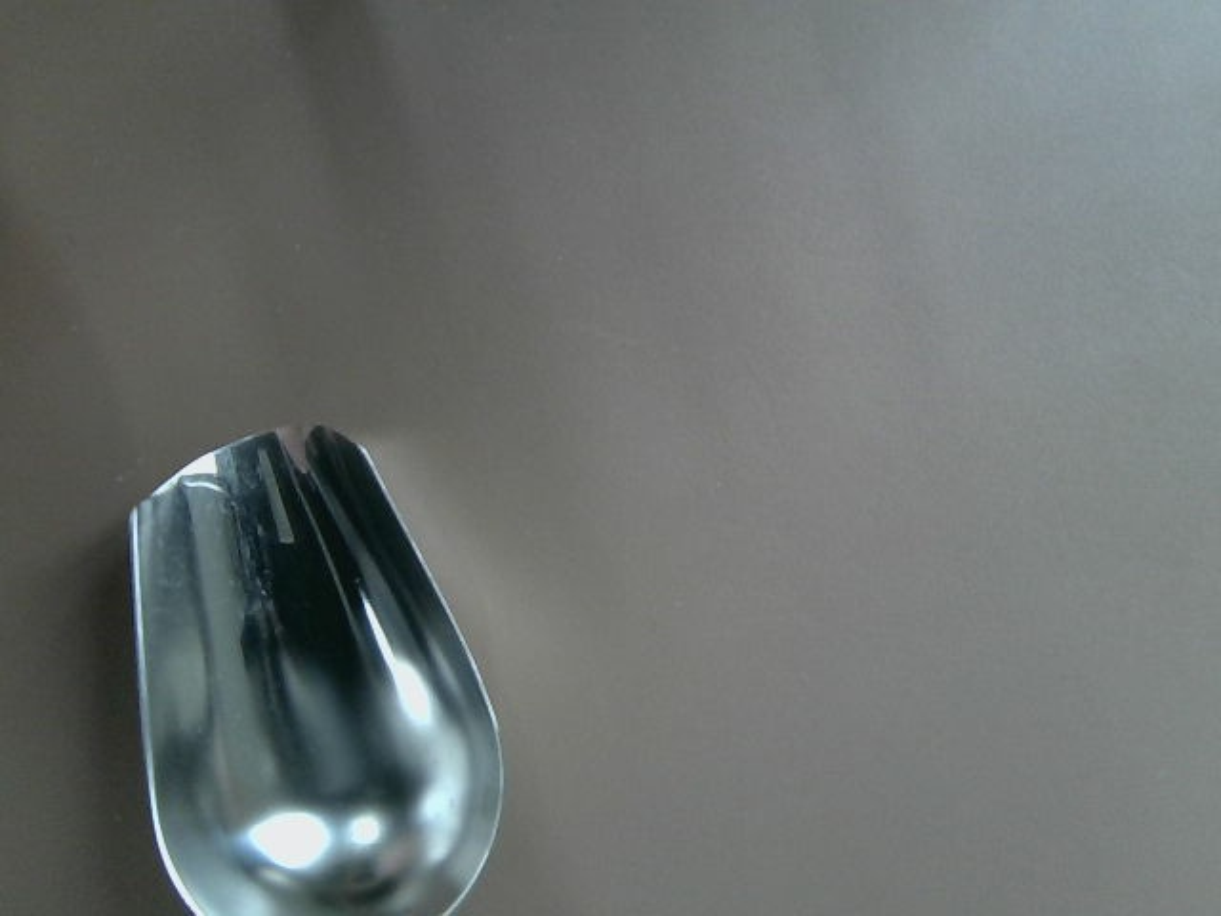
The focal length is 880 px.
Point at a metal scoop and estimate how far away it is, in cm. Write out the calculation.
Position in the image: (325, 745)
Opposite edges: (139, 691), (472, 663)
Apparent span = √((472 - 139)² + (691 - 663)²) = 334 px
True span ≈ 9.3 cm
Distance from the camera = focal length · true span / apparent span = 880 · 9.3 / 334 = 24.5 cm
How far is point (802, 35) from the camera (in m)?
0.27
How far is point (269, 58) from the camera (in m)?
0.26
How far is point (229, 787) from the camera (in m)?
0.25
